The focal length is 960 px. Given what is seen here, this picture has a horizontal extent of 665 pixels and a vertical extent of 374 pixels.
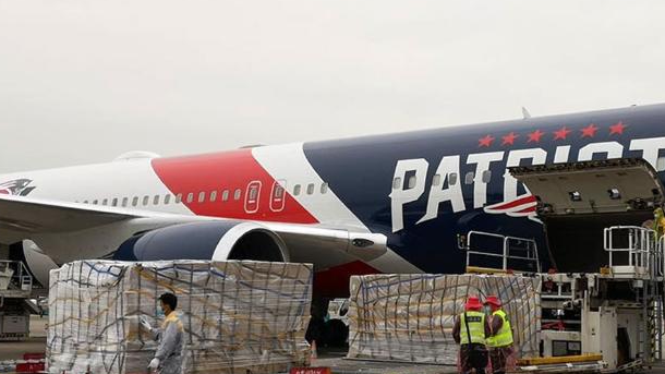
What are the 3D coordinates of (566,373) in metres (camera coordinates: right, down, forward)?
(2.95, 2.35, 11.86)

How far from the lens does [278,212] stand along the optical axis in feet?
56.3

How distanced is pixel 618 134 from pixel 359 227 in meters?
4.62

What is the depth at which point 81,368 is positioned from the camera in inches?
374

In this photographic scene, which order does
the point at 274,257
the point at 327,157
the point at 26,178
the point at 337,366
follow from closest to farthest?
1. the point at 337,366
2. the point at 274,257
3. the point at 327,157
4. the point at 26,178

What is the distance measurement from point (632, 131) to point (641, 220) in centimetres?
129

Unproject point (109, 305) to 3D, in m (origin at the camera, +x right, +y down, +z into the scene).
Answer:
(-2.12, 1.14, 9.37)

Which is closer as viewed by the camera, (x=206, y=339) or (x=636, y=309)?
(x=206, y=339)

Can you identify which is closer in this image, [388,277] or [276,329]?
[276,329]

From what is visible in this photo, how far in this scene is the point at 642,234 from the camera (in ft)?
40.8

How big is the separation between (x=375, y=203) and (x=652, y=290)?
16.1ft

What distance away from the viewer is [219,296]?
9.71 meters

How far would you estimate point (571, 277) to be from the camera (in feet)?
41.1

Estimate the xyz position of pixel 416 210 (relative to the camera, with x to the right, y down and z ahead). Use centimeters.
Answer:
(134, 38, 1511)

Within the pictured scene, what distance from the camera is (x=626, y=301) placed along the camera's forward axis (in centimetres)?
1294

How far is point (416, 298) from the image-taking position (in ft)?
39.0

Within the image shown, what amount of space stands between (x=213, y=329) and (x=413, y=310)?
10.4 ft

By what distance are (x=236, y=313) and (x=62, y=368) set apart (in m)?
1.78

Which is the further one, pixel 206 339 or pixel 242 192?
pixel 242 192

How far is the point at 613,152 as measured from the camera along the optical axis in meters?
13.3

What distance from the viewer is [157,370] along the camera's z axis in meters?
8.87

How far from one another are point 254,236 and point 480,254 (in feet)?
10.7

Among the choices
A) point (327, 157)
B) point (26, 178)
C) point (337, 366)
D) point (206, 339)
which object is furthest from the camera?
point (26, 178)
